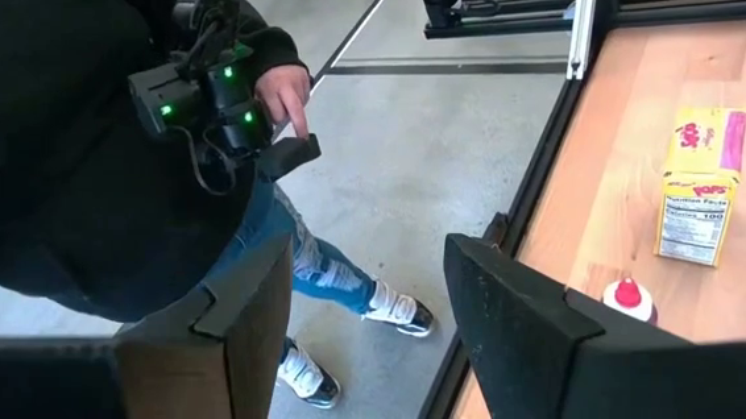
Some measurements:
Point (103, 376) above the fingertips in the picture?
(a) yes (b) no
(b) no
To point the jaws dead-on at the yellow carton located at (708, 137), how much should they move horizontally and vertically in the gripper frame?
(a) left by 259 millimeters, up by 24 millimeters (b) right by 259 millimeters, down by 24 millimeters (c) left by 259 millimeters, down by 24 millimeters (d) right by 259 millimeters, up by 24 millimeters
(b) right by 259 millimeters, down by 24 millimeters
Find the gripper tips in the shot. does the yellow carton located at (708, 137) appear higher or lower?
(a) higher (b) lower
(a) higher
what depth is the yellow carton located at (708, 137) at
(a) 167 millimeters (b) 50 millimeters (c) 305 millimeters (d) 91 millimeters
(c) 305 millimeters
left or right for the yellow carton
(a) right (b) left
(a) right
